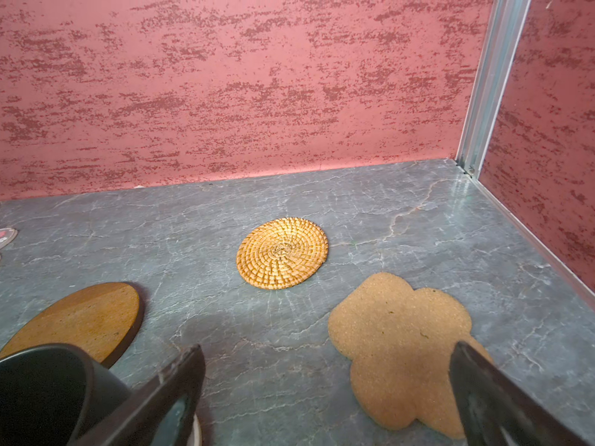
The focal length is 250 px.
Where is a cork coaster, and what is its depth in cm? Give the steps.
Location: (395, 327)
Opposite edges: (379, 424), (428, 288)
Apparent size = sqrt((428 - 379)**2 + (424 - 288)**2) = 145 px
True size ~ 11.4 cm
Distance = focal length * true size / apparent size = 250 * 11.4 / 145 = 19.7 cm
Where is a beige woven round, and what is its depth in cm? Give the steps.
Location: (281, 254)
Opposite edges: (238, 271), (325, 235)
Apparent size = sqrt((325 - 238)**2 + (271 - 235)**2) = 94 px
True size ~ 10.6 cm
Distance = focal length * true size / apparent size = 250 * 10.6 / 94 = 28.2 cm
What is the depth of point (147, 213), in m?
0.39
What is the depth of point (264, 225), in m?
0.33
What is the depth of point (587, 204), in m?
0.28
